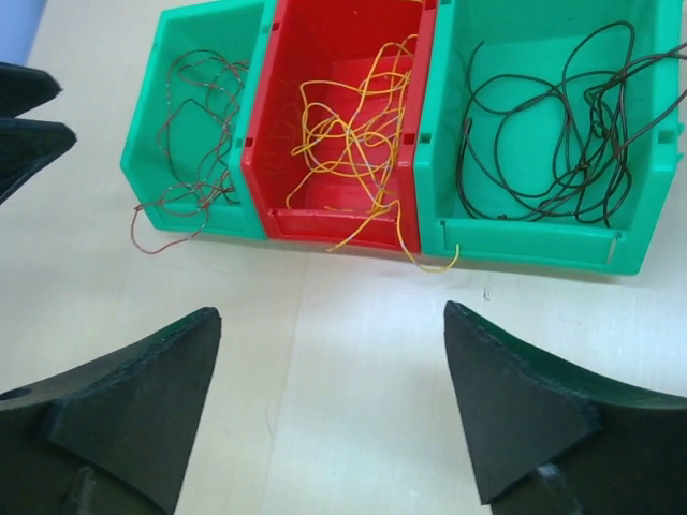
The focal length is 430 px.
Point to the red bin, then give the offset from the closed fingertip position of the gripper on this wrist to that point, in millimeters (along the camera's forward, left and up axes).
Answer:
(334, 224), offset (145, 2, 44)

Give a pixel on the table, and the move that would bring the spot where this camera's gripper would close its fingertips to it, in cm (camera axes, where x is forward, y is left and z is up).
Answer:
[323,323], offset (17.6, 1.1, -2.9)

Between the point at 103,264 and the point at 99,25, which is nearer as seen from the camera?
the point at 103,264

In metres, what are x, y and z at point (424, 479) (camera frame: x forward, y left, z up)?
(0.274, -0.051, -0.142)

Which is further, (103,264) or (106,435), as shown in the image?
(103,264)

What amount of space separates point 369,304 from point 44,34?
62.0 centimetres

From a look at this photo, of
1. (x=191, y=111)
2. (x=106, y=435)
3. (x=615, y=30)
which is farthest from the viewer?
(x=191, y=111)

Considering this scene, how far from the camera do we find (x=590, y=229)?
227 mm

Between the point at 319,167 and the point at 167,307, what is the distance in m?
0.19

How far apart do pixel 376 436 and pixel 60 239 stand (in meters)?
0.41

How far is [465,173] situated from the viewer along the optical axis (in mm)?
305

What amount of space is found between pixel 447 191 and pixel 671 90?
0.12 m

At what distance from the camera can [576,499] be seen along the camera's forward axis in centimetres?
6.9

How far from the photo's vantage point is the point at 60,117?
0.53 metres

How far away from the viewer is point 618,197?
0.860ft

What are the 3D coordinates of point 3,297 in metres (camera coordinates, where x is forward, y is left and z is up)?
(0.491, 0.400, -0.044)

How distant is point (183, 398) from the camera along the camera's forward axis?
4.54 inches

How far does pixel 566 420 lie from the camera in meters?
0.07

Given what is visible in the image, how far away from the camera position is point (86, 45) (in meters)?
0.54
